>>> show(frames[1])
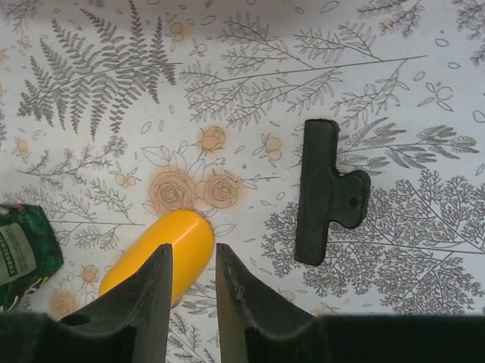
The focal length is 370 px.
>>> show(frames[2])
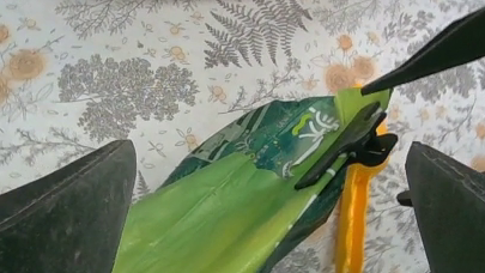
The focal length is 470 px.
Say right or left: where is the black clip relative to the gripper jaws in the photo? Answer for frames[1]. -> right
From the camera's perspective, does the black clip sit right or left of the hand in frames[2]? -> right
